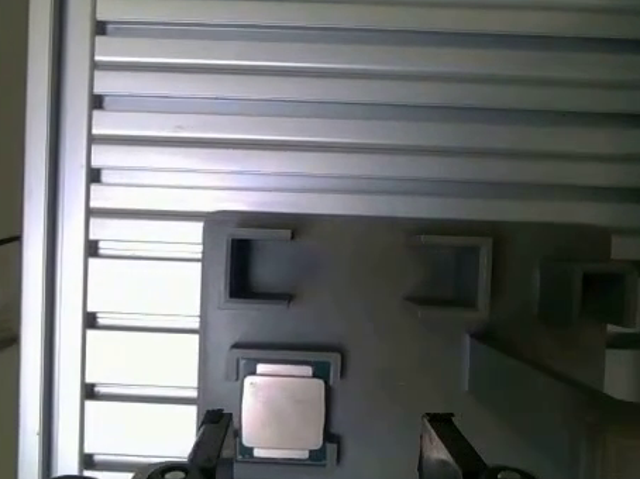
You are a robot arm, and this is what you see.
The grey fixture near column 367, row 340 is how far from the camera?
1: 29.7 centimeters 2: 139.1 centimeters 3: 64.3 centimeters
1
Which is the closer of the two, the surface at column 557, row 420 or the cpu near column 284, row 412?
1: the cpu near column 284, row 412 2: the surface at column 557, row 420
2
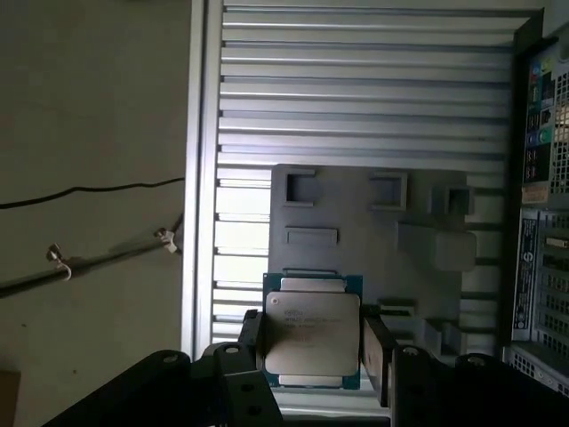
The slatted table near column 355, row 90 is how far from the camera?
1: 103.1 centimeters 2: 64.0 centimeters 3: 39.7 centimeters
3
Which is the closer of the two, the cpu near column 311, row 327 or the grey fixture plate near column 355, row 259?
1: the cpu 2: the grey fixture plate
1
